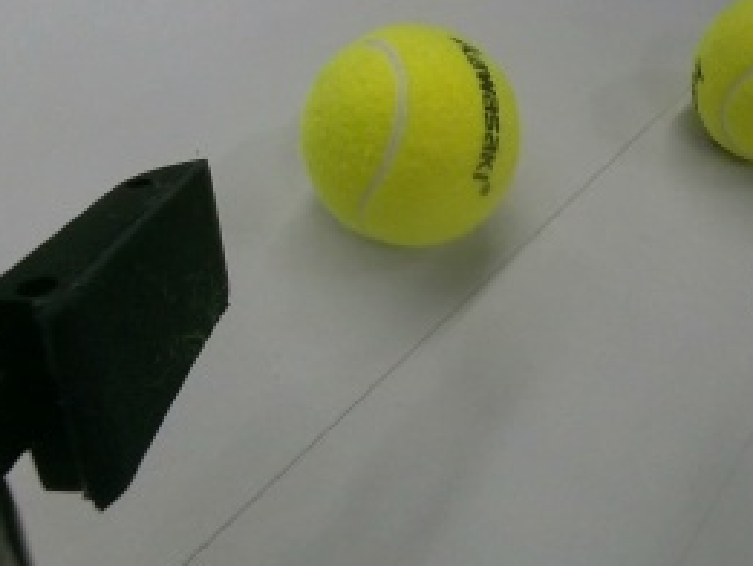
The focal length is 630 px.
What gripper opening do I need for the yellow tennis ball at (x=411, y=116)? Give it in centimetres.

6.2 cm

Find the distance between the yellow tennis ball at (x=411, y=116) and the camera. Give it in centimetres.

16.4 cm

